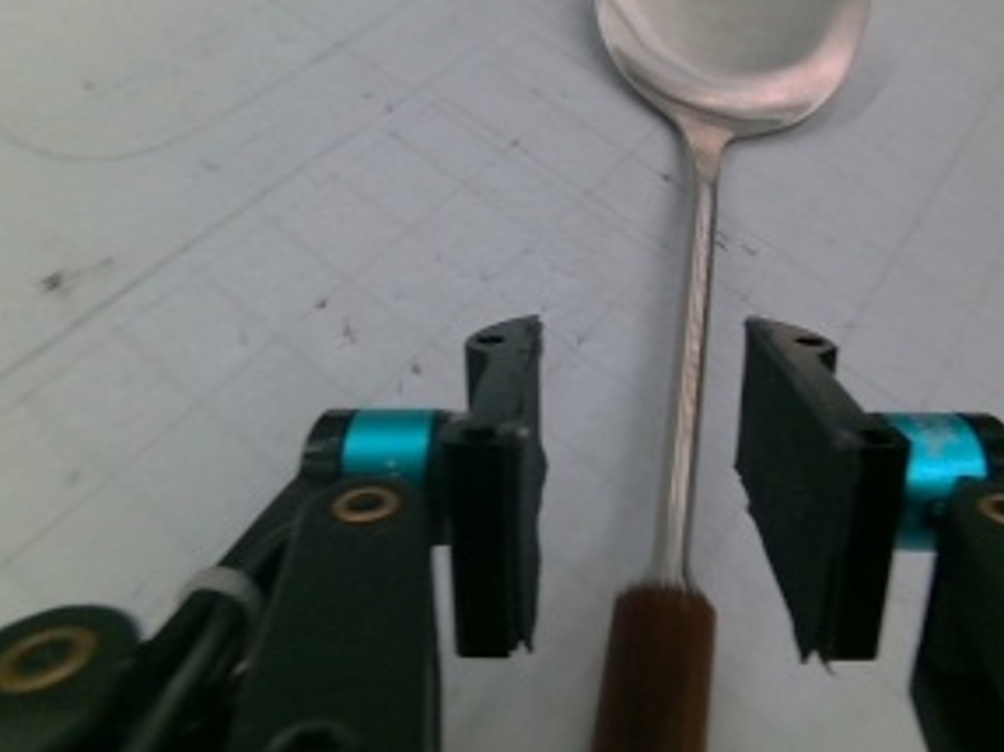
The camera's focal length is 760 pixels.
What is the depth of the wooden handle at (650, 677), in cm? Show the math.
Physical size: about 1.8 cm
Edges: (602, 674), (706, 682)
Size in the image = sqrt((706 - 602)^2 + (682 - 674)^2) = 104 px
Depth = focal length * physical size / size in the image = 760 * 1.8 / 104 = 13.2 cm
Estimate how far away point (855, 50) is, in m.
0.228
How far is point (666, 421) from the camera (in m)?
0.162
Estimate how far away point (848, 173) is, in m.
0.213
